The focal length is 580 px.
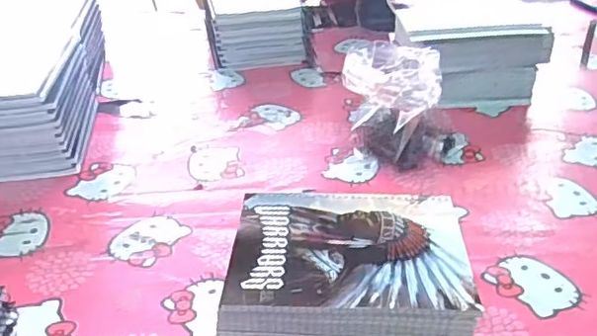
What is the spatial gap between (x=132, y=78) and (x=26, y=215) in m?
0.386

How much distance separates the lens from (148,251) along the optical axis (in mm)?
629

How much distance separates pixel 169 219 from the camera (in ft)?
2.214

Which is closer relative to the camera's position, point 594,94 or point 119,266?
point 119,266

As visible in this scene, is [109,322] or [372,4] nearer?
[109,322]

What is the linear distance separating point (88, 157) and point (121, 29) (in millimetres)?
516

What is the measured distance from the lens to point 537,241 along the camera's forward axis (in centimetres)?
63.1

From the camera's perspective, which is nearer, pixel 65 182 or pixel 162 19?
pixel 65 182

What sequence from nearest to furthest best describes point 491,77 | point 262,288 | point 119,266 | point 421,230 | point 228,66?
point 262,288 < point 421,230 < point 119,266 < point 491,77 < point 228,66

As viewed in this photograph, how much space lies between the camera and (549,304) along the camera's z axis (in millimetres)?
556

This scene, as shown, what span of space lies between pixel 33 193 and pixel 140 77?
0.349m

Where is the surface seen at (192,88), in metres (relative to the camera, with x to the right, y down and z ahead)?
(-0.175, -0.131, 0.957)

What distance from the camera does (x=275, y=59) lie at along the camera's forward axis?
1.017 m

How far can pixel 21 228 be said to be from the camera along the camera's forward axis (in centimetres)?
66.4

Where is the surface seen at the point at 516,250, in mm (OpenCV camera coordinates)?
(233, 88, 620)

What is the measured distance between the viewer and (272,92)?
3.150ft

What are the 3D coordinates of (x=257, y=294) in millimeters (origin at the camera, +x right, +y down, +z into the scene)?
(-32, 99, 451)

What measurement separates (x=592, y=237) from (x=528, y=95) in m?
0.319

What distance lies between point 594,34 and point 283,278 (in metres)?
0.959

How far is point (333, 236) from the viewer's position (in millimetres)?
511

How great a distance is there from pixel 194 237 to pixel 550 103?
2.011 ft

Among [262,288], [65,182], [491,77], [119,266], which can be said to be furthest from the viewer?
[491,77]

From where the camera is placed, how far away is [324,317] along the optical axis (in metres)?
0.448
